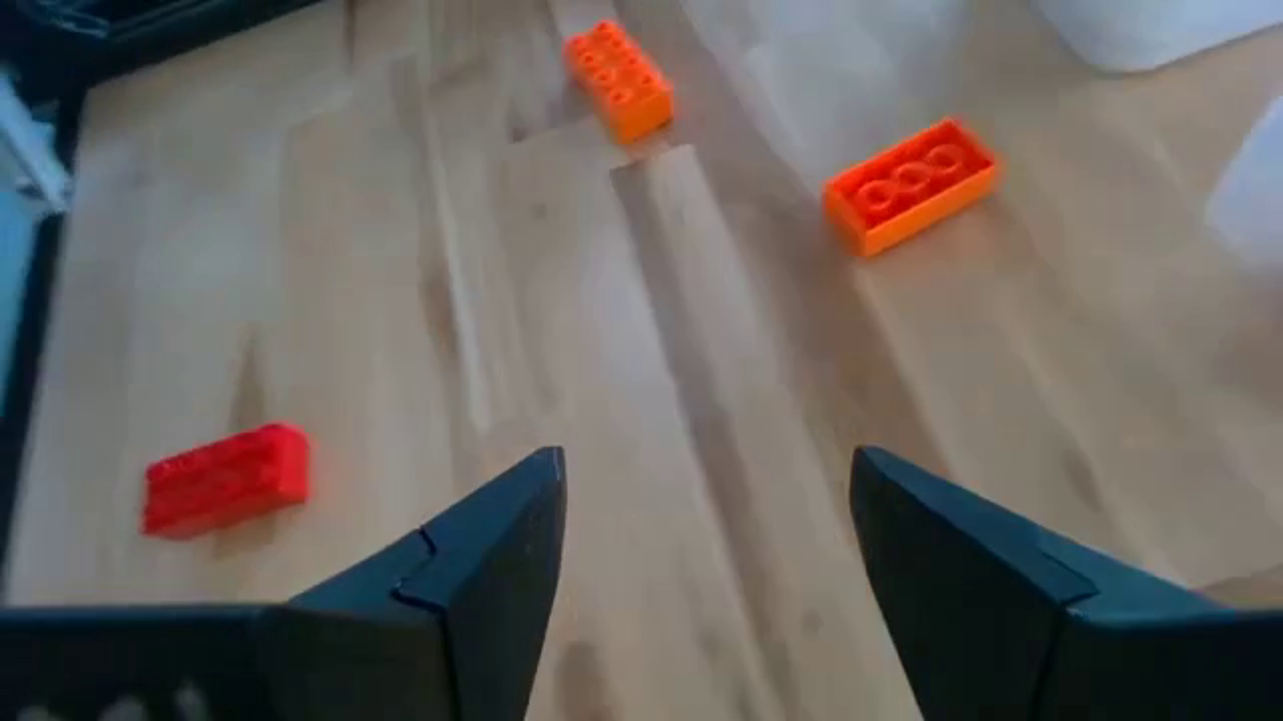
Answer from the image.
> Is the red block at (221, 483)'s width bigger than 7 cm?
No
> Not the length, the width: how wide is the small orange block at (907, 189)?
~3.7 cm
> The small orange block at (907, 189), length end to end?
~6.6 cm
